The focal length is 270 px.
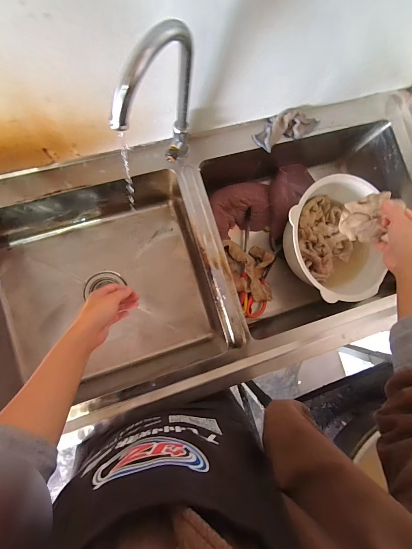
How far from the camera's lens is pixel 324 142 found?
0.76m

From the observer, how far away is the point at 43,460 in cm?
28.8

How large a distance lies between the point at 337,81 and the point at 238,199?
334mm

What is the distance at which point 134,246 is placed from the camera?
0.75 metres

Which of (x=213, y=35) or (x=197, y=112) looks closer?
(x=213, y=35)

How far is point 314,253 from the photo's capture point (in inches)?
28.89

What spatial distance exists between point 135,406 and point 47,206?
1.627ft

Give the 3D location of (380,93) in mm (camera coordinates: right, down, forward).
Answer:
(422, -438, 659)

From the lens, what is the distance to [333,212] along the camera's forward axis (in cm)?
76.6

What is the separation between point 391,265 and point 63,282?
0.73 m

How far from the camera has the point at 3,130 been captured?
426 millimetres

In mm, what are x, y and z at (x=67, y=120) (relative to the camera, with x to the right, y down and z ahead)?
(-228, -254, 450)

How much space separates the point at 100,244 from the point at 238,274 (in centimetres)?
38.4

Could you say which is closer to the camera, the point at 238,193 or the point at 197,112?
the point at 197,112

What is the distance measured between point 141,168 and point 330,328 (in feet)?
1.74

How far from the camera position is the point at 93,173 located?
560 mm

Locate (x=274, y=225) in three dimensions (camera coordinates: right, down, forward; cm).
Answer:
(20.4, -14.5, 80.8)

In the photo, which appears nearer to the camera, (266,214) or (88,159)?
(88,159)

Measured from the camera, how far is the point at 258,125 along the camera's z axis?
0.62 meters

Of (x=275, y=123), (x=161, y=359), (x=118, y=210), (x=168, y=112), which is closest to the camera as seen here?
(x=168, y=112)

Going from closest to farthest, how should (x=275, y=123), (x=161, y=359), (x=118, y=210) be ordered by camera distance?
(x=275, y=123) < (x=161, y=359) < (x=118, y=210)

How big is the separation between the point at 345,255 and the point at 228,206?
363 millimetres

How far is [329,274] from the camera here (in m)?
0.76
